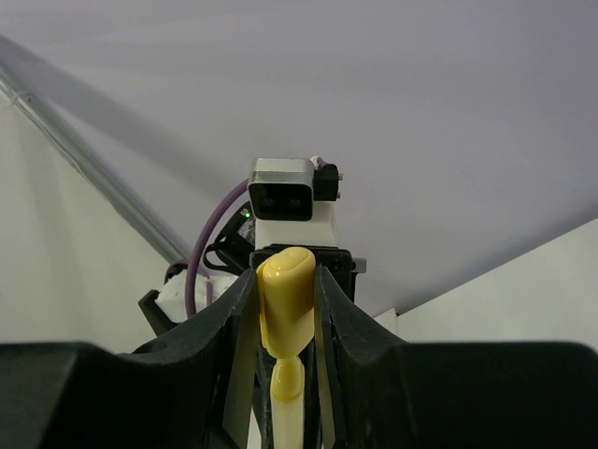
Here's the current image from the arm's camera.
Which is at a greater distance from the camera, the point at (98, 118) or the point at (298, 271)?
The point at (98, 118).
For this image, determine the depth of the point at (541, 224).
63.4 centimeters.
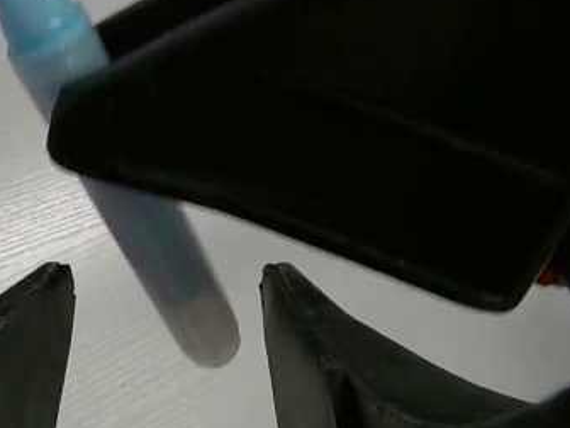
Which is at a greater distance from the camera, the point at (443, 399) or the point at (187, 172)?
The point at (187, 172).
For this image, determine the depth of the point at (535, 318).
57.4 centimeters.
